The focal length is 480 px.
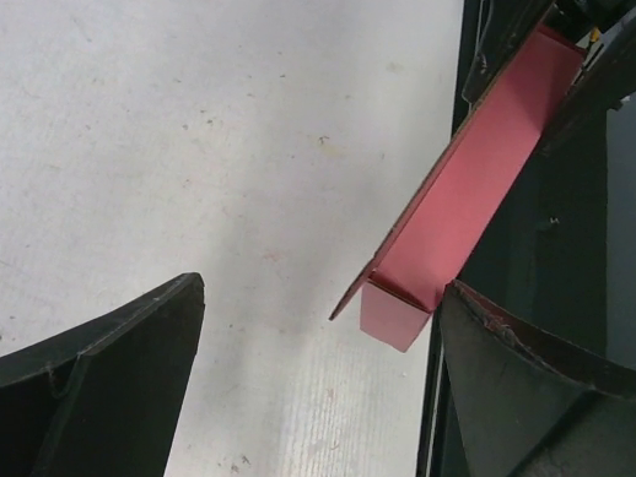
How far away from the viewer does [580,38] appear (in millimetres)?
370

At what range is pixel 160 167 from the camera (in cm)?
33.8

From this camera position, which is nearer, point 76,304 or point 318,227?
point 76,304

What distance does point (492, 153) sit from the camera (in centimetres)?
16.7

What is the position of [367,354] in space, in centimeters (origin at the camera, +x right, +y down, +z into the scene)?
(3.5, 8.1, 33.4)

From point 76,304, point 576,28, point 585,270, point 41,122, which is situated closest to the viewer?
point 76,304

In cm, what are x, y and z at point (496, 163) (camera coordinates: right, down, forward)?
(6.3, -2.6, 16.7)

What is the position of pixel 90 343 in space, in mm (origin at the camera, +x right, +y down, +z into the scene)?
(-43, 20, 92)

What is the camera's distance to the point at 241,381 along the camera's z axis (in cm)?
31.1

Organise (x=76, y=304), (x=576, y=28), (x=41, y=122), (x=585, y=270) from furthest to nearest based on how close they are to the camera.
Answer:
1. (x=585, y=270)
2. (x=576, y=28)
3. (x=41, y=122)
4. (x=76, y=304)

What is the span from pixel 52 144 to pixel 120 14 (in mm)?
116

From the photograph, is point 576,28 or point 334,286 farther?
point 576,28

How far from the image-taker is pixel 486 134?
0.17 m

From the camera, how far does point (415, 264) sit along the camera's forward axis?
0.15 metres

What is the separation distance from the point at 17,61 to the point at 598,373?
38.9 centimetres

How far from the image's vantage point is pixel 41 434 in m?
0.07

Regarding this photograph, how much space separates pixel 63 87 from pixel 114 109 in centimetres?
3.7

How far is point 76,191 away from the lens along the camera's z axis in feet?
1.05

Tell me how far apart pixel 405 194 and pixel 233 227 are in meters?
0.14

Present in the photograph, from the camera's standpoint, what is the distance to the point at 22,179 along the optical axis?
31.5 centimetres

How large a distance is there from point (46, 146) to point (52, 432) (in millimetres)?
300

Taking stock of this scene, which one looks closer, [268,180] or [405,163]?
[268,180]

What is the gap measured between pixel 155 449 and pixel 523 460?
0.269 feet
